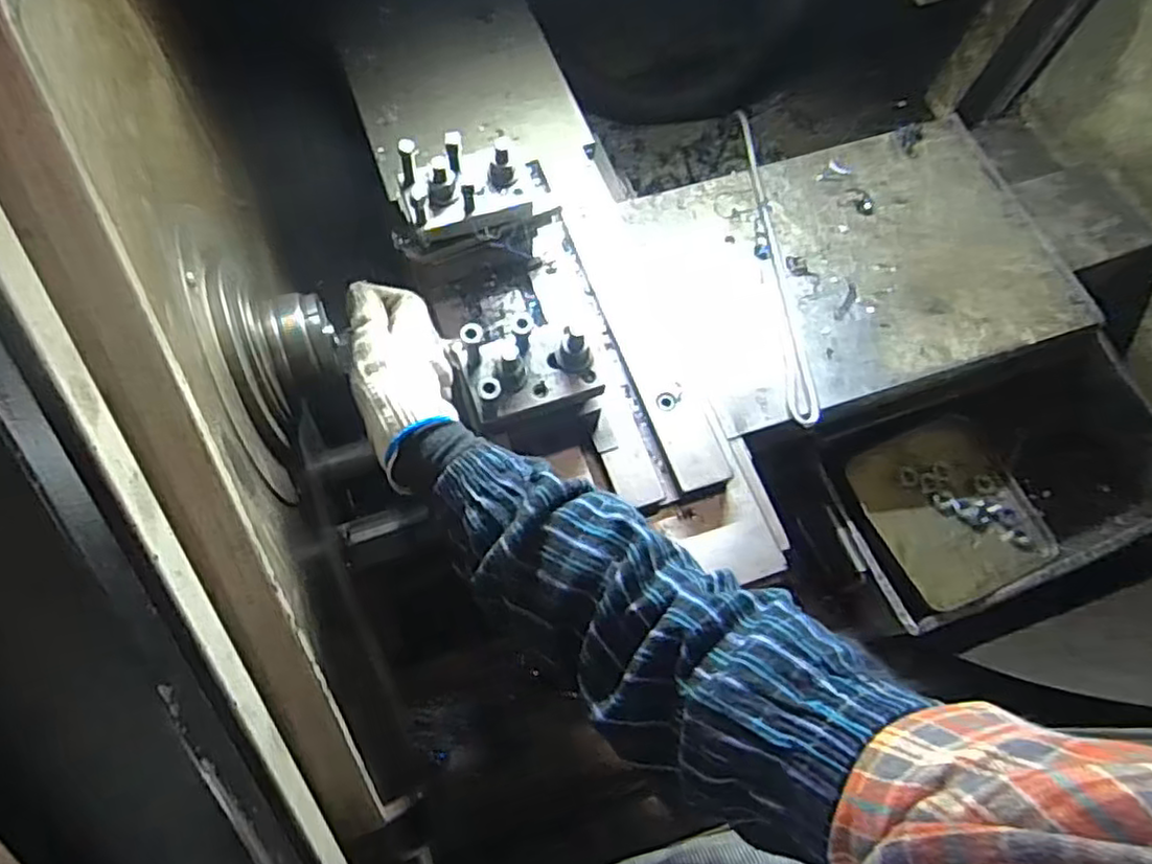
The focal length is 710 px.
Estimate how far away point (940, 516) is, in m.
0.752
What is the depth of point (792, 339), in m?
0.711
